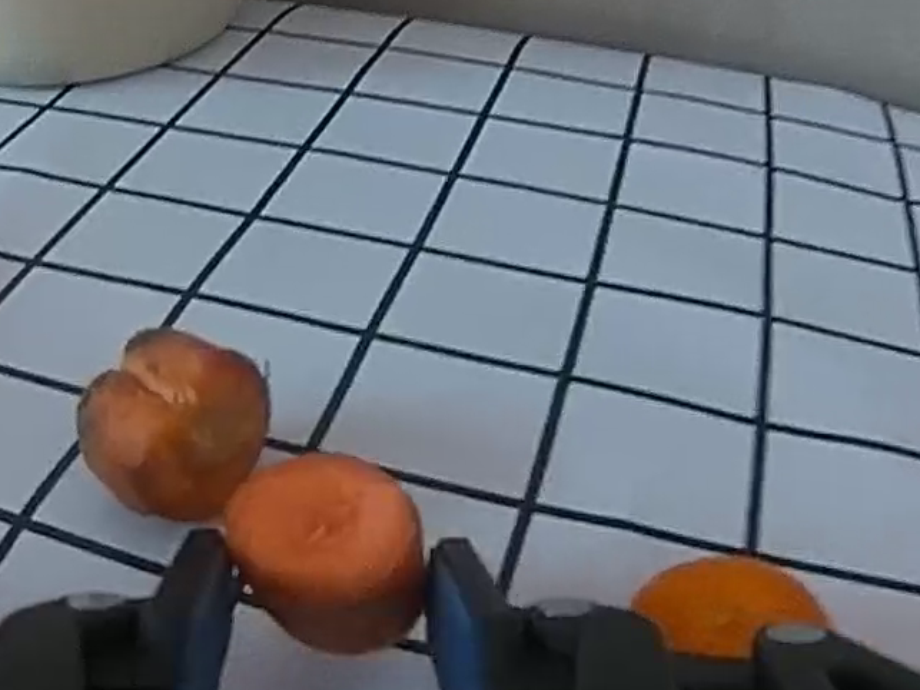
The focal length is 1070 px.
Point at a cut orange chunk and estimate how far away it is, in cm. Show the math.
Position in the image: (326, 550)
Endpoints: (298, 456), (364, 653)
Span in the image = √((364 − 298)² + (653 − 456)²) = 208 px
Physical span ≈ 2.9 cm
Depth = focal length × physical span / span in the image = 1070 × 2.9 / 208 = 14.9 cm
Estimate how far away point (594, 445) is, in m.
0.23
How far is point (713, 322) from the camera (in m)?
0.26
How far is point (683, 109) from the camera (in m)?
0.35
